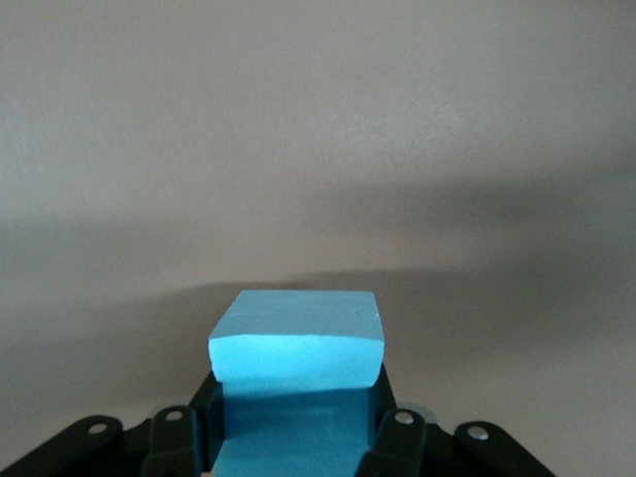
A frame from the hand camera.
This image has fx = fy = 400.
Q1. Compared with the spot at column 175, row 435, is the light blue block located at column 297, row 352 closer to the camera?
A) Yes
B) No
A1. B)

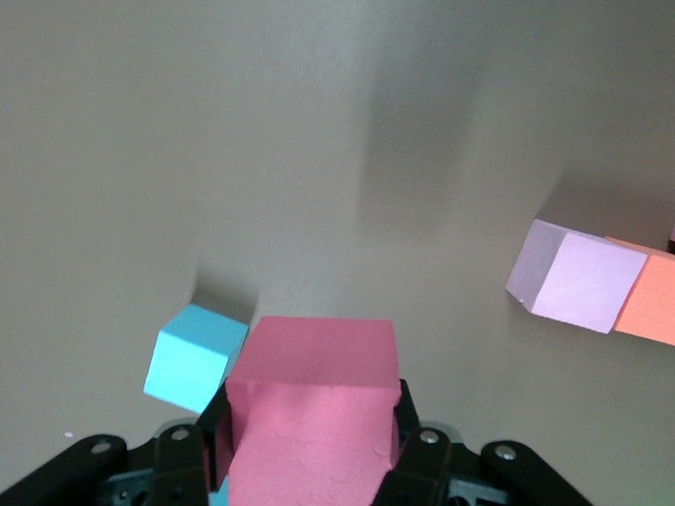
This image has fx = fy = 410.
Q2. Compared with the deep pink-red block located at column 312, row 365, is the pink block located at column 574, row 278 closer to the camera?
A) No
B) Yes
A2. A)

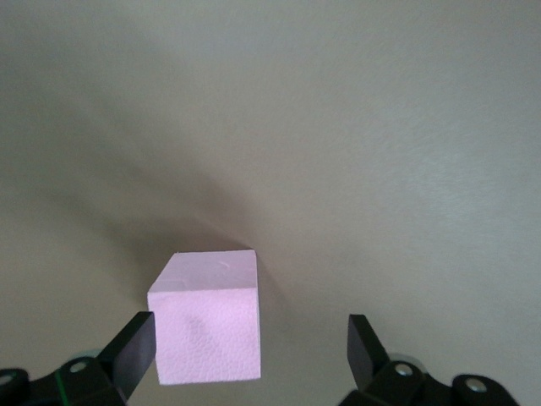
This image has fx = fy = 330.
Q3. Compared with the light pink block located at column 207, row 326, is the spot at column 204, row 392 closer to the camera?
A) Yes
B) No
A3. B)

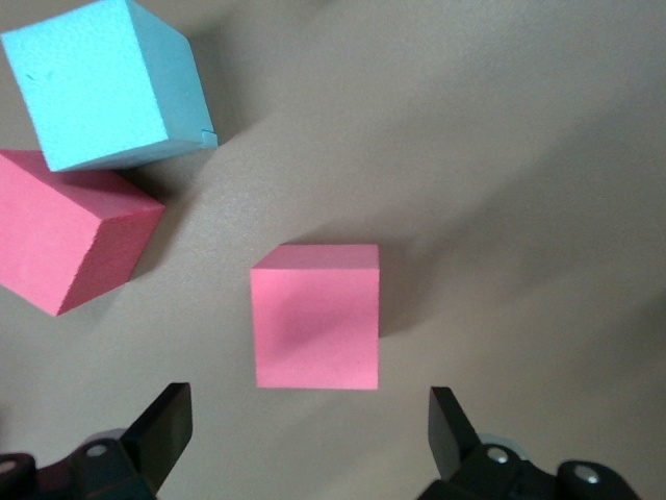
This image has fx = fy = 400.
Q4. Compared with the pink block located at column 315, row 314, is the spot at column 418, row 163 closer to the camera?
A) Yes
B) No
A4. B)

